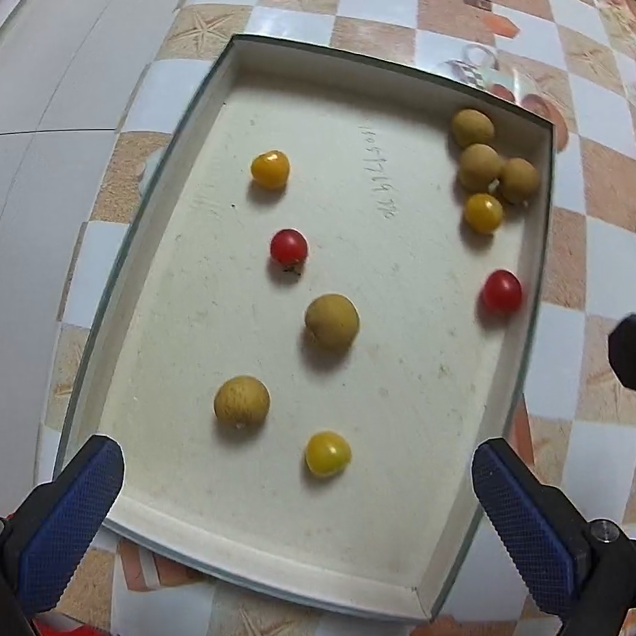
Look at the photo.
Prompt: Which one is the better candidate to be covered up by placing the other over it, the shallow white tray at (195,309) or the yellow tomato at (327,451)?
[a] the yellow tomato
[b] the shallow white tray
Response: [a]

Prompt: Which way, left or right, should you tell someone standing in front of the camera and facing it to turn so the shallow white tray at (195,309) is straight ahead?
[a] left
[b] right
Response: [b]

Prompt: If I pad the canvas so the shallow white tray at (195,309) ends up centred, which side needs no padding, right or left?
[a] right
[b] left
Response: [a]

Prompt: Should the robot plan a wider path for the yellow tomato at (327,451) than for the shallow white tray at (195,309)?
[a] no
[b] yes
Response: [a]

